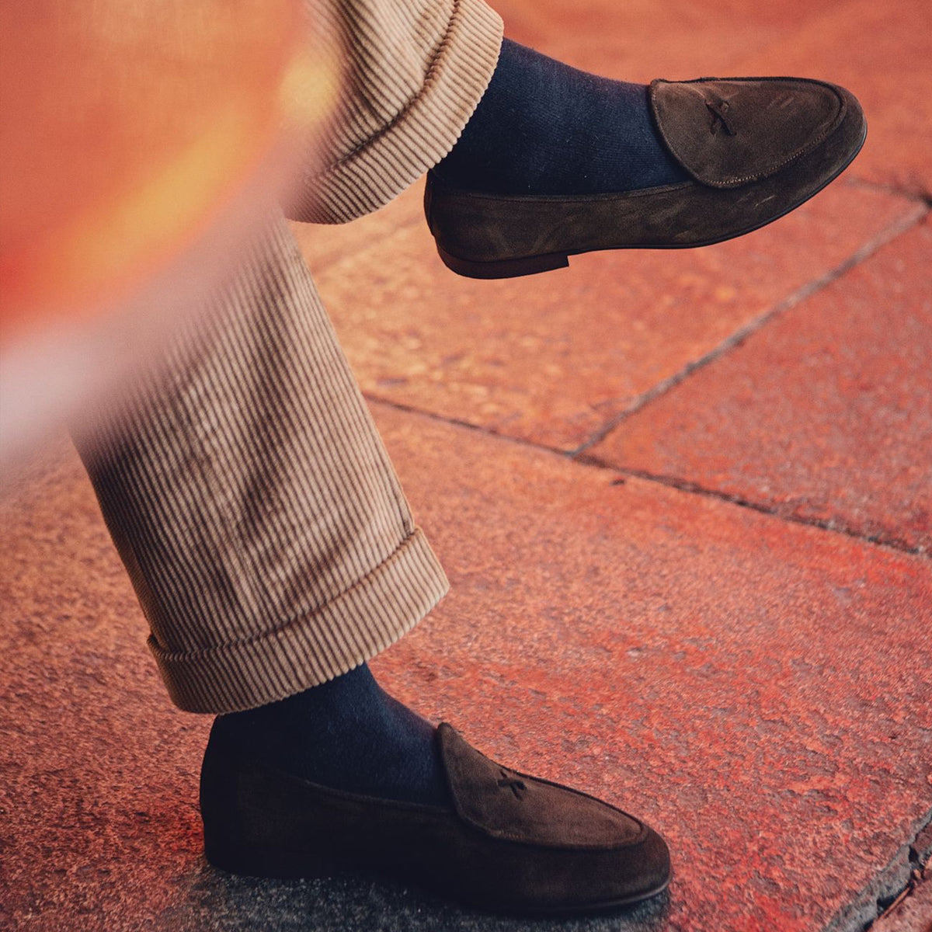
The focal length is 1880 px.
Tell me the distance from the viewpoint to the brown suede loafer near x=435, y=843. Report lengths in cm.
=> Around 116.2cm
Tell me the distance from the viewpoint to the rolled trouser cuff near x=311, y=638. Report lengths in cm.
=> Around 104.8cm
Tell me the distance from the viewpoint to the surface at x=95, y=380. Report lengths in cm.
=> Around 99.4cm
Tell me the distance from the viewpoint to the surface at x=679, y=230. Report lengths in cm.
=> Around 131.9cm
